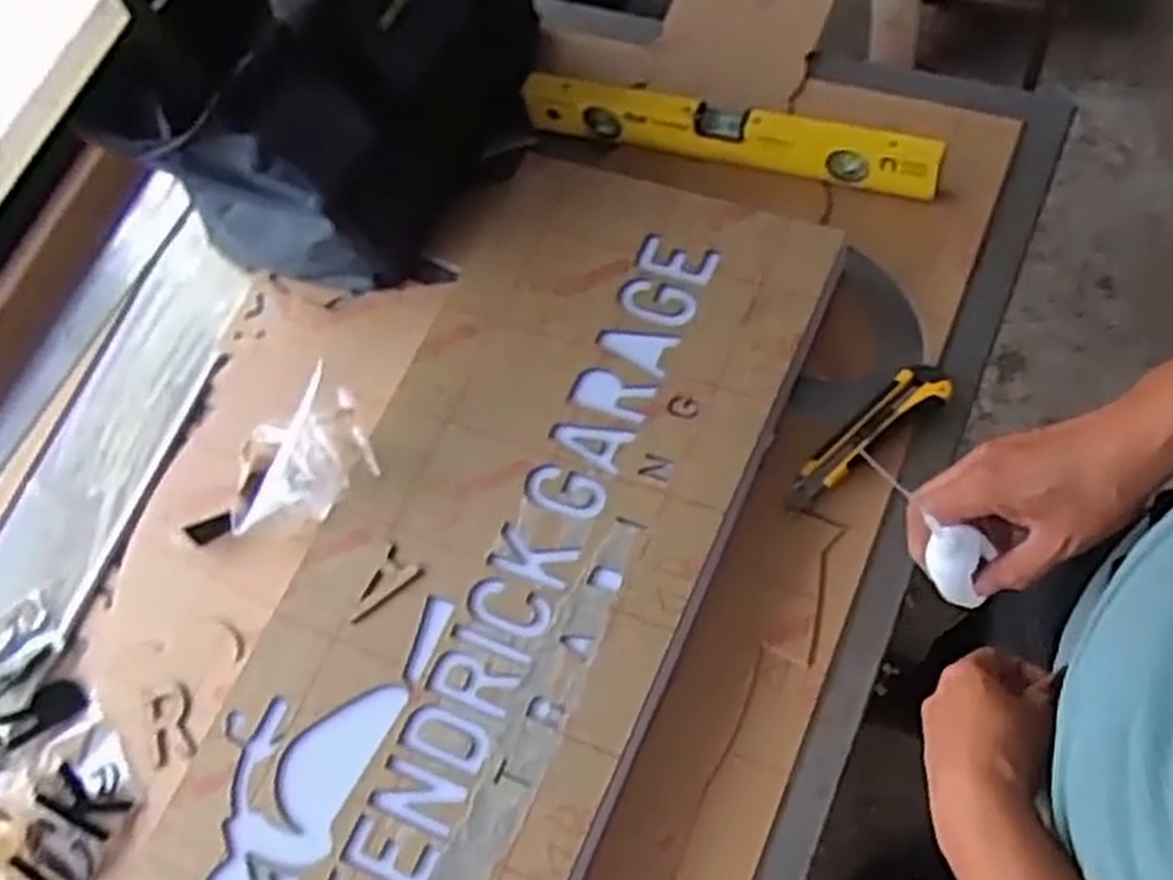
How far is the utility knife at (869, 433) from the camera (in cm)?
76.8
